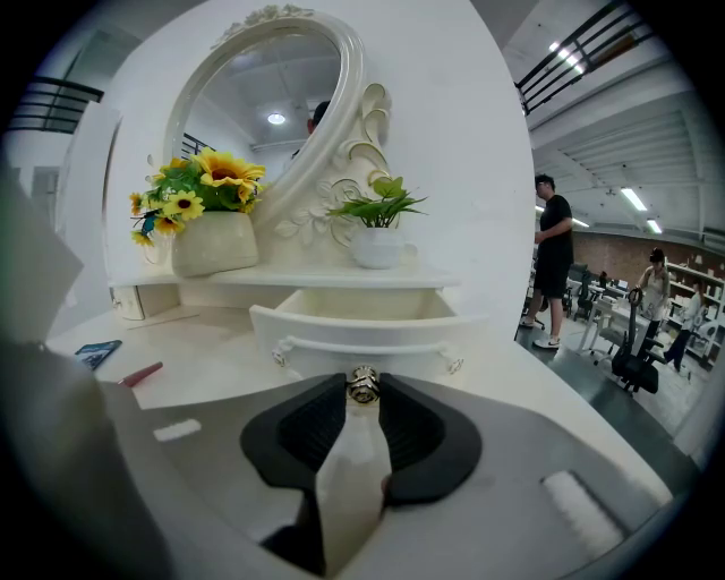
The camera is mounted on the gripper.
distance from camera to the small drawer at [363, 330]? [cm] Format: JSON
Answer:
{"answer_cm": 10.1}
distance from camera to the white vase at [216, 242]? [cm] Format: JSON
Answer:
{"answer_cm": 16.6}
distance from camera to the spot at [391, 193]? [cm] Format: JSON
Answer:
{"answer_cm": 15.5}
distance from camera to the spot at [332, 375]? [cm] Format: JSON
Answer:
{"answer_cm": 10.0}
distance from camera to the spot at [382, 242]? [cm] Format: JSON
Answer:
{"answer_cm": 16.6}
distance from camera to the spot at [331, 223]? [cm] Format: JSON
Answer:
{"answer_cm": 25.9}
